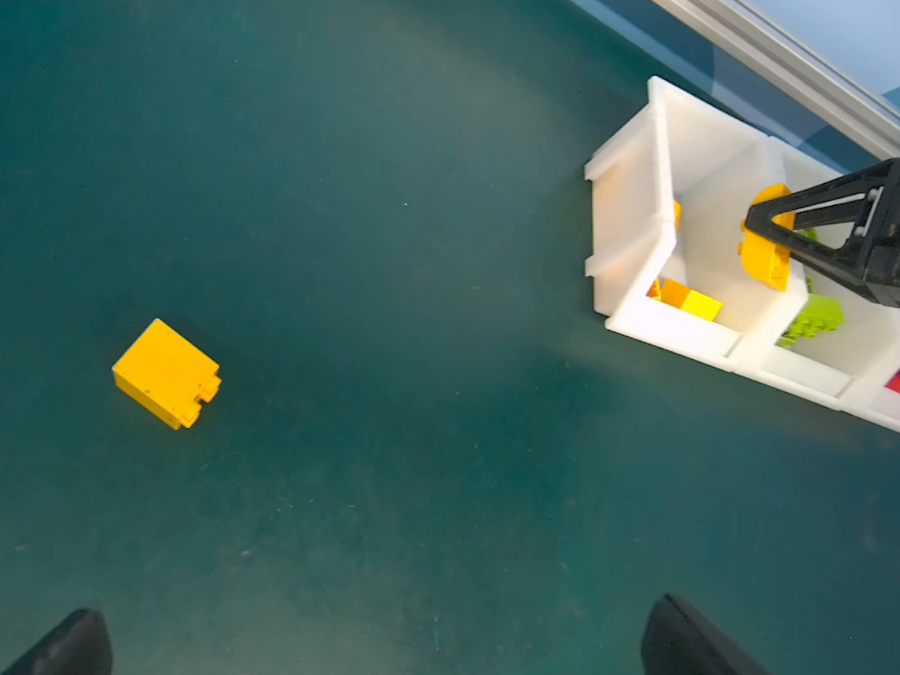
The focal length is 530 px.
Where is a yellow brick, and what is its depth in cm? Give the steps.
Pixel: (163, 370)
Endpoints: (130, 346), (203, 403)
Apparent size = sqrt((203 - 130)^2 + (403 - 346)^2) = 93 px
Real size: about 4.2 cm
Distance from the camera = focal length * real size / apparent size = 530 * 4.2 / 93 = 23.9 cm
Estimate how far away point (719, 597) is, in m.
0.36
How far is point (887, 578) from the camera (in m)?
0.42
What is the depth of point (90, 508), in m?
0.25
